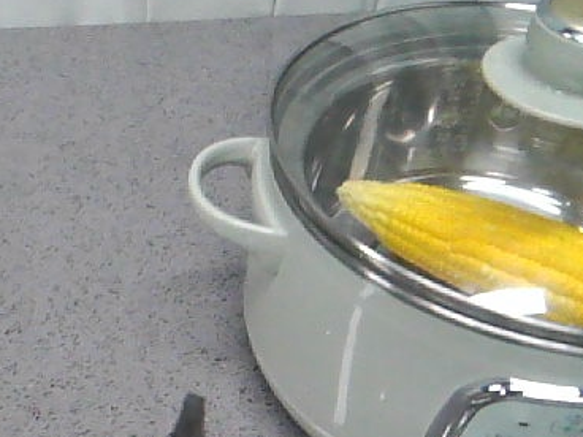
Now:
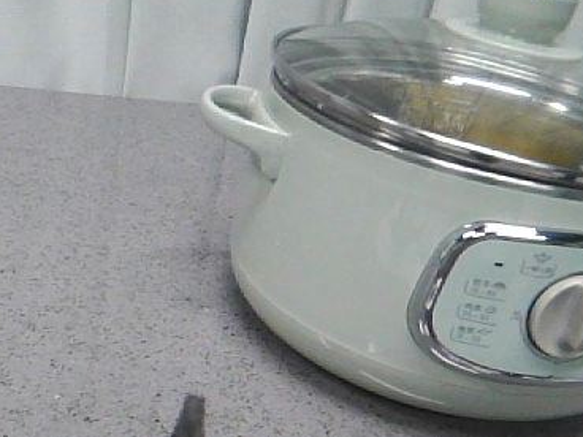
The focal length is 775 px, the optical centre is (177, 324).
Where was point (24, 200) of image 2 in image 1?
[34, 216]
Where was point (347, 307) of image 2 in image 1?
[359, 428]
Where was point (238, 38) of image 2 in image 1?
out of view
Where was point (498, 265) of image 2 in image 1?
[522, 424]
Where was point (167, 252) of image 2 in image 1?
[185, 280]
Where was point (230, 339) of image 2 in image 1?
[247, 411]
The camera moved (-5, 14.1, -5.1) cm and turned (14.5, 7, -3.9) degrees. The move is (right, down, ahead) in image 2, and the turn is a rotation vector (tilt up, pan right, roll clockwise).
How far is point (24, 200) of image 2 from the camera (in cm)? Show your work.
In image 1: (34, 216)
Lens distortion: small
Without the rotation = (34, 216) rotated by (-14.5, -7, 3.9) degrees = (-65, 400)
Shift in y = 400 − 200 = 200 px
Pixels from centre = 400 − 324 = 76 px
Depth = (focal length × move down − pixels from centre × move ahead) ÷ shift = (775 × 14.1 − 76 × (-5.1)) ÷ 200 = (10927.5 − (-387.6)) ÷ 200 = 11315.1 ÷ 200 = 56.6 cm
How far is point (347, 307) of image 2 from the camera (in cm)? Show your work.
In image 1: (359, 428)
Lens distortion: small
Without the rotation = (359, 428) rotated by (-14.5, -7, 3.9) degrees = (256, 645)
Shift in y = 645 − 307 = 338 px
Pixels from centre = 645 − 324 = 321 px
Depth = (focal length × move down − pixels from centre × move ahead) ÷ shift = (775 × 14.1 − 321 × (-5.1)) ÷ 338 = (10927.5 − (-1637.1)) ÷ 338 = 12564.6 ÷ 338 = 37.2 cm
